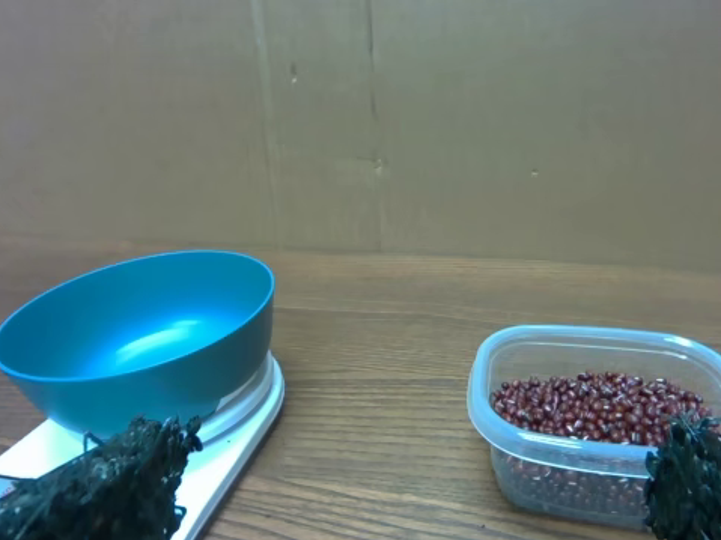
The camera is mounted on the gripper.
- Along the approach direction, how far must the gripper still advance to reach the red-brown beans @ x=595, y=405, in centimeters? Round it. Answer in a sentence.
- In the pointing direction, the distance still to close between the jaws and the red-brown beans @ x=595, y=405 is 17 cm.
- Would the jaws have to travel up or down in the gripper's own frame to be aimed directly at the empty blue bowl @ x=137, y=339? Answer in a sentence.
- For pointing at the empty blue bowl @ x=137, y=339, the required vertical shift in the gripper's frame is down.
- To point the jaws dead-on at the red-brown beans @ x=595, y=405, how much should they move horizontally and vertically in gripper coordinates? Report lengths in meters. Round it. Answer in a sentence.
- To line the gripper up with the red-brown beans @ x=595, y=405 in its own frame, it should move 0.11 m right and 0.14 m down.
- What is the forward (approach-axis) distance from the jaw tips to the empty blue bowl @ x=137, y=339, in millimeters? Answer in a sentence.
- The forward offset of the empty blue bowl @ x=137, y=339 from the gripper's fingertips along the tool axis is 253 mm.
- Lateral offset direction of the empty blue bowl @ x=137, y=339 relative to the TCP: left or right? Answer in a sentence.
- Aligning the TCP with the empty blue bowl @ x=137, y=339 requires a shift to the left.
